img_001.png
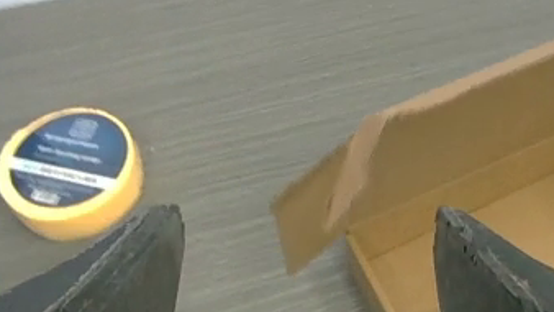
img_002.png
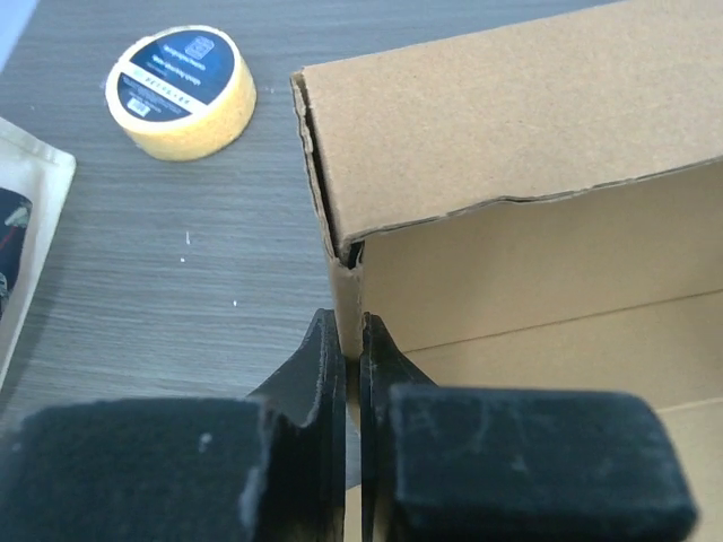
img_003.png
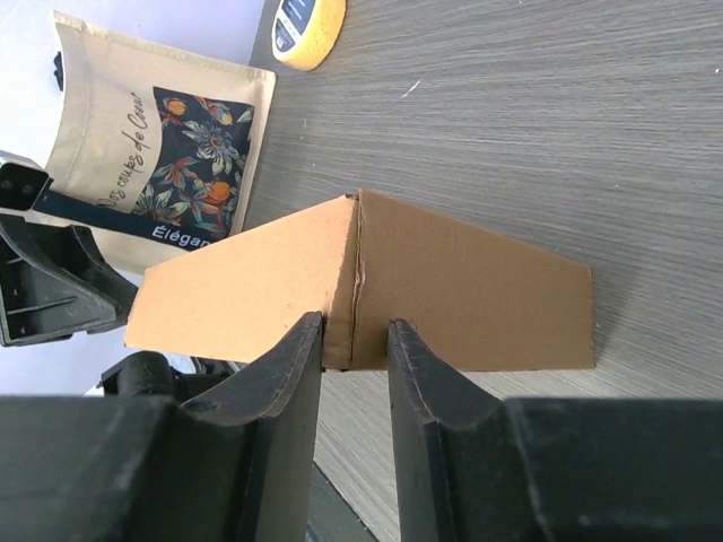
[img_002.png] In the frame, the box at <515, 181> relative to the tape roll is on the right.
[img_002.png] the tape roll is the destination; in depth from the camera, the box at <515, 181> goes farther
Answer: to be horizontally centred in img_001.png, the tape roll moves right.
